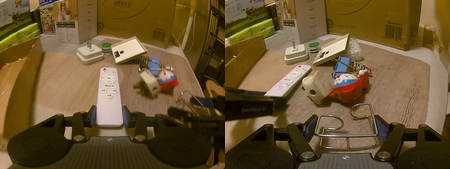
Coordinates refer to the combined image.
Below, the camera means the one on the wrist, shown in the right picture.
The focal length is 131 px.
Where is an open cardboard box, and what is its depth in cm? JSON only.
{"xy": [236, 63], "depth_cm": 24.8}
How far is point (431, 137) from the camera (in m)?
0.070
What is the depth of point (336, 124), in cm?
17.7
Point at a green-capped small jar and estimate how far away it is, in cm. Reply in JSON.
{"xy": [314, 48], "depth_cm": 32.7}
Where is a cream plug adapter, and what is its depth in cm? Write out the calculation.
Pixel: (315, 87)
Opposite edges: (311, 75), (327, 96)
Span in pixels = sqrt((327 - 311)**2 + (96 - 75)**2) = 26 px
True span ~ 3.9 cm
Depth = focal length * true span / span in pixels = 131 * 3.9 / 26 = 19.6 cm
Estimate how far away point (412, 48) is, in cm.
36.6
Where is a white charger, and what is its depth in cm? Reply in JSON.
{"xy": [296, 53], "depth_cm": 30.8}
